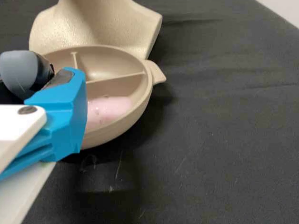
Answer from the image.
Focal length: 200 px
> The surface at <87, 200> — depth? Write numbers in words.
nineteen centimetres
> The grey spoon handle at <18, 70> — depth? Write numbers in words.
nine centimetres
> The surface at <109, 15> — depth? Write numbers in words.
thirty-one centimetres
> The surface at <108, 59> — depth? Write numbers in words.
thirty centimetres
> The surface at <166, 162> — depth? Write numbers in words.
twenty-one centimetres
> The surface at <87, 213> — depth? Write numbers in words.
eighteen centimetres
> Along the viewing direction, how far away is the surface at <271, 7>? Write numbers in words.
fifty-two centimetres
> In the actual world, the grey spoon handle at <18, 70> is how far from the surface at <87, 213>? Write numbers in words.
fourteen centimetres
